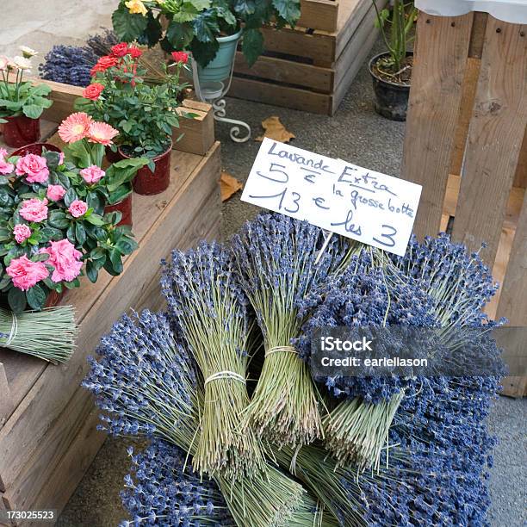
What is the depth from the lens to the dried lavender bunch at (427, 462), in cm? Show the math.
Edges: (427, 378), (427, 526)
True size across the view: about 27.9 cm
Size in the image = 526 - 378 = 148 px
Focal length: about 670 px
Depth = focal length * true size / size in the image = 670 * 27.9 / 148 = 126.3 cm
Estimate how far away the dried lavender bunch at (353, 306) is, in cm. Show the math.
Edges: (393, 264), (323, 443)
True size across the view: about 34.2 cm
Size in the image = sqrt((393 - 323)^2 + (443 - 264)^2) = 192 px
Depth = focal length * true size / size in the image = 670 * 34.2 / 192 = 119.3 cm
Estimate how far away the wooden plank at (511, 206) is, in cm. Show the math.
Edges: (445, 195), (520, 207)
True size across the view: about 25.4 cm
Size in the image = sqrt((520 - 445)^2 + (207 - 195)^2) = 76 px
Depth = focal length * true size / size in the image = 670 * 25.4 / 76 = 223.9 cm
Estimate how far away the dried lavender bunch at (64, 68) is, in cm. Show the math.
Edges: (38, 67), (91, 78)
True size across the view: about 20.7 cm
Size in the image = sqrt((91 - 38)^2 + (78 - 67)^2) = 54 px
Depth = focal length * true size / size in the image = 670 * 20.7 / 54 = 256.8 cm
